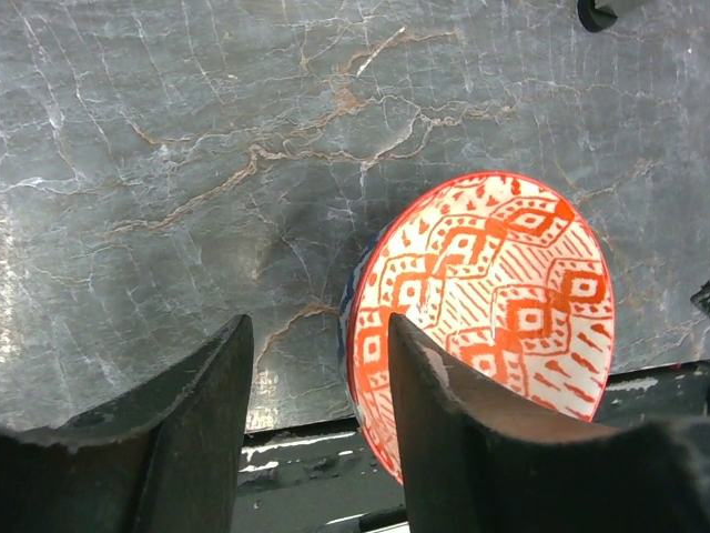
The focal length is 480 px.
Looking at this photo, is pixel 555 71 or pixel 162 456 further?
pixel 555 71

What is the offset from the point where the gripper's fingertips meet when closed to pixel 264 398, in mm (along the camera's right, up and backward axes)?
(-25, -34, -41)

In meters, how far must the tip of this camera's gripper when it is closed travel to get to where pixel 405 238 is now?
0.063

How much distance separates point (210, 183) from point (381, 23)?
10.3 centimetres

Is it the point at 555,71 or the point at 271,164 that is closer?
the point at 271,164

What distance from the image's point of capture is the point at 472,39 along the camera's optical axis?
0.751 ft

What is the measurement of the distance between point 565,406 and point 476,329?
0.151ft

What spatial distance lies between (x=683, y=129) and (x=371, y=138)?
21.9cm

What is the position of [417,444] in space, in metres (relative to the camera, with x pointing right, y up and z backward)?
(0.012, -0.036, -0.097)

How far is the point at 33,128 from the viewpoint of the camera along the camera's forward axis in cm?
15.0

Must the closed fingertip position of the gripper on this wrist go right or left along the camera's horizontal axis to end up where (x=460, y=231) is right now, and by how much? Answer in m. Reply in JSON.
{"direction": "right", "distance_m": 0.055}

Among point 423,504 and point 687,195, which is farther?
point 687,195

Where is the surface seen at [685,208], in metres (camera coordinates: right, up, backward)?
(0.204, 0.036, -0.308)

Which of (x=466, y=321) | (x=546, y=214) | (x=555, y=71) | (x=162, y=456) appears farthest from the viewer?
(x=555, y=71)

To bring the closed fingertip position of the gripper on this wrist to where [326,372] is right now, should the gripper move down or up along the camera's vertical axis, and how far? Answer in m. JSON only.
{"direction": "down", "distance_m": 0.026}

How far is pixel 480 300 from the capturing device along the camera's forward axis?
8.47 inches

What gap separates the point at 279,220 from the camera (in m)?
0.190

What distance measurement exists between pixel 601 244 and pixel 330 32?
0.615 feet

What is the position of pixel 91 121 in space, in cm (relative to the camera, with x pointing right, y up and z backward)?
(-9.0, 5.0, -15.8)

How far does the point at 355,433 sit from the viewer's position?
0.209m

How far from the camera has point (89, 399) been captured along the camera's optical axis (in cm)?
16.1

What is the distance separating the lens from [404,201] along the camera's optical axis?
0.709 ft

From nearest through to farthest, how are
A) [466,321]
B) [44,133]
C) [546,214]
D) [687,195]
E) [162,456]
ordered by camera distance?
1. [162,456]
2. [44,133]
3. [546,214]
4. [466,321]
5. [687,195]

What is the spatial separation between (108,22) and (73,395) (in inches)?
5.09

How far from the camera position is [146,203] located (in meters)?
0.167

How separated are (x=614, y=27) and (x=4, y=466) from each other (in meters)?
0.327

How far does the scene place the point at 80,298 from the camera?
15.9cm
